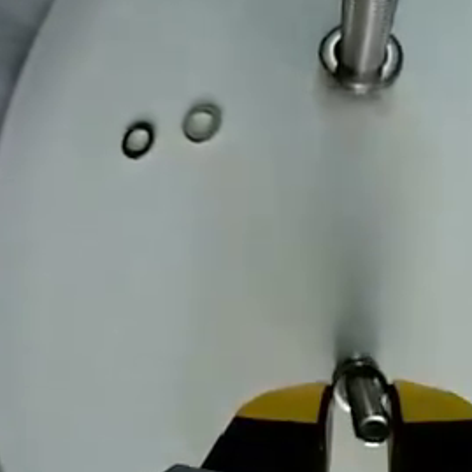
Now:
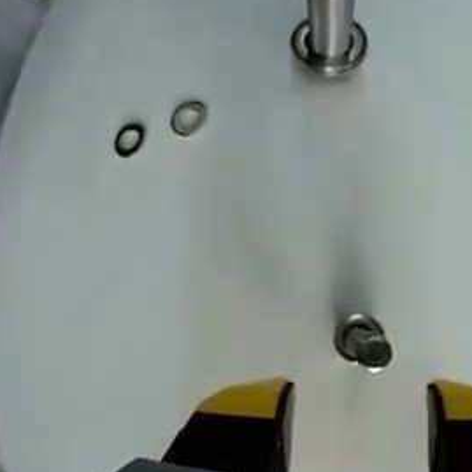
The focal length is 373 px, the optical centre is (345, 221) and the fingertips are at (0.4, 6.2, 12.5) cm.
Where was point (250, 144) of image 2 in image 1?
[266, 160]
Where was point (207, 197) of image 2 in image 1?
[218, 213]
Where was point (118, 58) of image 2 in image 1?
[132, 47]
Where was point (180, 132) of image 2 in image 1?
[192, 138]
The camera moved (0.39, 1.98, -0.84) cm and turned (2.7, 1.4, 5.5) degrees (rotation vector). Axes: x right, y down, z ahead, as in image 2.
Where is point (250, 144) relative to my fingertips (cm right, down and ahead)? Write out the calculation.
In image 1: (266, 160)
Lens distortion: small
Corrected for the turn = (266, 160) rotated by (-2.7, -1.4, -5.5) degrees = (252, 186)
Parallax in y = 186 − 144 = 42 px
Pixels from centre = 186 − 221 = -35 px
Depth = (focal length × move down − pixels from centre × move ahead) ÷ parallax = (373 × 1.98 − (-35) × (-0.84)) ÷ 42 = (738.54 − 29.4) ÷ 42 = 709.14 ÷ 42 = 16.9 cm
Right of the camera ≈ -4.5 cm
Down from the camera ≈ -3.6 cm
From the fingertips = (right, down, depth) − fingertips = (-4.5, -3.6, 16.9) − (0.4, 6.2, 12.5) = (-4.9, -9.8, 4.4) cm
Between the fingers? no
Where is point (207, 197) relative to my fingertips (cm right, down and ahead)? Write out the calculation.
In image 1: (218, 213)
Lens distortion: small
Corrected for the turn = (218, 213) rotated by (-2.7, -1.4, -5.5) degrees = (208, 243)
Parallax in y = 243 − 197 = 46 px
Pixels from centre = 243 − 221 = 22 px
Depth = (focal length × move down − pixels from centre × move ahead) ÷ parallax = (373 × 1.98 − 22 × (-0.84)) ÷ 46 = (738.54 − (-18.48)) ÷ 46 = 757.02 ÷ 46 = 16.5 cm
Right of the camera ≈ -6.4 cm
Down from the camera ≈ -1.1 cm
From the fingertips = (right, down, depth) − fingertips = (-6.4, -1.1, 16.5) − (0.4, 6.2, 12.5) = (-6.8, -7.3, 4.0) cm
Between the fingers? no
